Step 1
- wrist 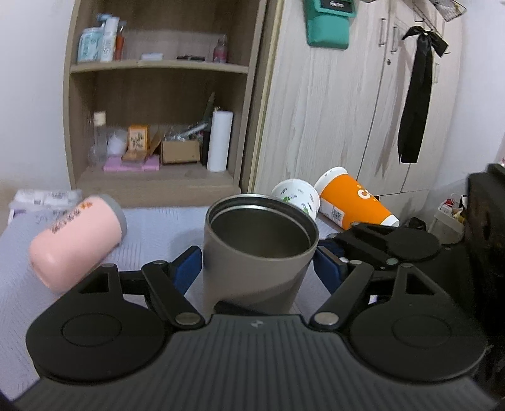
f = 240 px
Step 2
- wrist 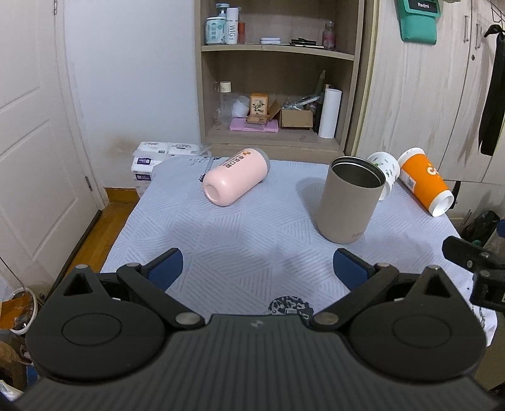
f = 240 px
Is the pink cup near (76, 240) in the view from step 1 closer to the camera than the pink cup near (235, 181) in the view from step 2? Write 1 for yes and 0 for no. 1
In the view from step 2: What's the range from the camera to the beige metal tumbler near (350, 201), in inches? 10.3 in.
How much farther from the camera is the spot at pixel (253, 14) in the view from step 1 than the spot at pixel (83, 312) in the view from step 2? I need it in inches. 17.2 in.
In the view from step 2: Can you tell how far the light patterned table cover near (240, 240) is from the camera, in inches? 12.3 in.
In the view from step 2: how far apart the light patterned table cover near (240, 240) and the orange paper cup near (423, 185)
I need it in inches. 14.0 in.
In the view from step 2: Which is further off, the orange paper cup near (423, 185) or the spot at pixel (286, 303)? The orange paper cup near (423, 185).
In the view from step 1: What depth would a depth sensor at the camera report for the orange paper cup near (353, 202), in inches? 12.7 in.
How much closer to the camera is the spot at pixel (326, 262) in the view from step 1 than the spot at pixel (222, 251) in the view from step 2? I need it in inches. 6.9 in.
